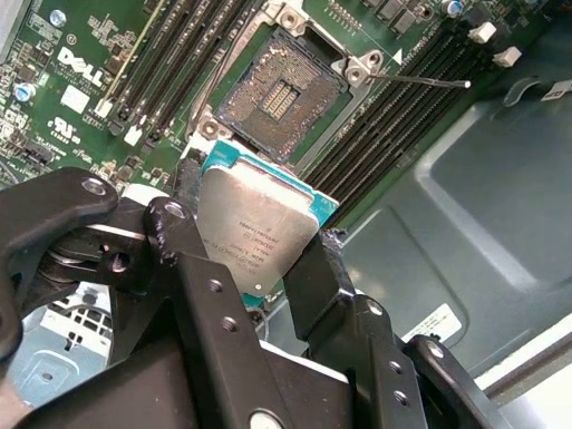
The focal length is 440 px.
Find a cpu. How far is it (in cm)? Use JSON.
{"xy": [255, 239], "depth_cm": 14.8}
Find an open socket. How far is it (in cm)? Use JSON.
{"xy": [284, 88], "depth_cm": 24.5}
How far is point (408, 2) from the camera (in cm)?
22.3
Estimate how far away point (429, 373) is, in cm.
10.6
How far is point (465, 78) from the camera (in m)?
0.243
